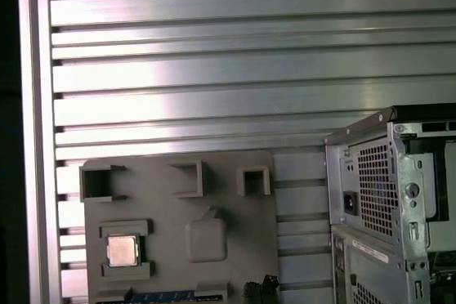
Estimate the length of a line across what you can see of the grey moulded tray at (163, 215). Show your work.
Actual span ≈ 21.9 cm
Edge pixels: (86, 253), (276, 241)
Span in pixels = √((276 − 86)² + (253 − 241)²) = 190 px
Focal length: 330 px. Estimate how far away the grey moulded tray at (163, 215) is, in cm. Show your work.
Distance = focal length × actual span ÷ span in pixels = 330 × 21.9 ÷ 190 = 38.0 cm
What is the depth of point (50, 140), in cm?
38.0
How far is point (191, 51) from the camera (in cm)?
38.7
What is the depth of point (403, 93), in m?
0.39
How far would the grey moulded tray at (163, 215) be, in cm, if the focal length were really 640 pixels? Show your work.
Distance = focal length × actual span ÷ span in pixels = 640 × 21.9 ÷ 190 = 73.8 cm
